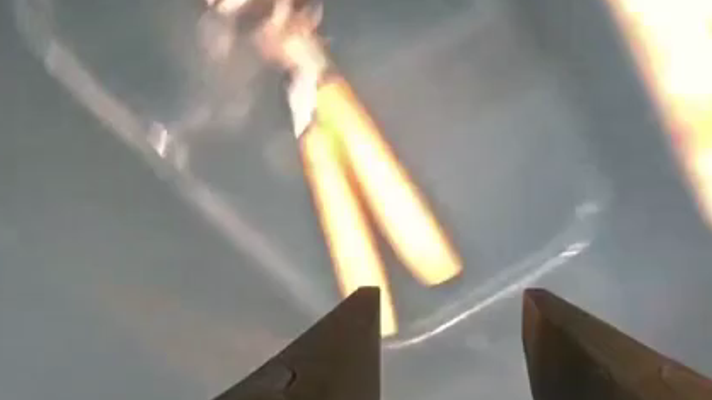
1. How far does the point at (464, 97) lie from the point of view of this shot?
225 millimeters
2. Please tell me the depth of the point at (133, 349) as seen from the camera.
178 millimeters
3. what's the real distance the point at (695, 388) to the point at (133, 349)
162 millimeters
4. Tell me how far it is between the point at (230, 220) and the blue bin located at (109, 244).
62 millimeters
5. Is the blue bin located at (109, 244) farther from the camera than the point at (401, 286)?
no
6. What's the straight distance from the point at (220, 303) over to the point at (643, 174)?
174 millimeters
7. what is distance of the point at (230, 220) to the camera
244 millimeters
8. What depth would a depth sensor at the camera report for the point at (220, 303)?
221 millimeters
